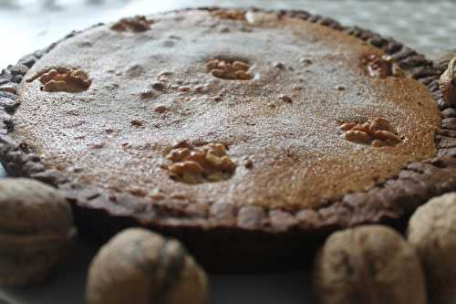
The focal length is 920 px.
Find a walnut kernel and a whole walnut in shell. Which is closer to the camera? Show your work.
Walnut kernel: at (200, 163), depth ≈ 35.0 cm
Whole walnut in shell: at (367, 268), depth ≈ 29.3 cm
Depths: 29.3 < 35.0
Answer: whole walnut in shell
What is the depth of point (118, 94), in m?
0.400
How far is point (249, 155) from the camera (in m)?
0.355
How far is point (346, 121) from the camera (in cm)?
38.7
